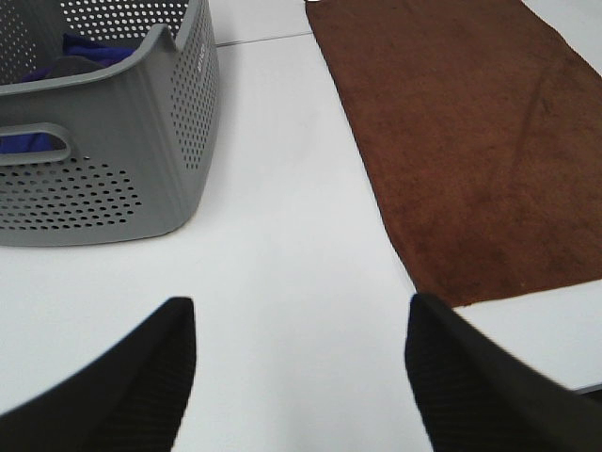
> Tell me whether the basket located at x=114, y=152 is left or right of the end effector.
left
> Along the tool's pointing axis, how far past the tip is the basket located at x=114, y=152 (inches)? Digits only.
10.2
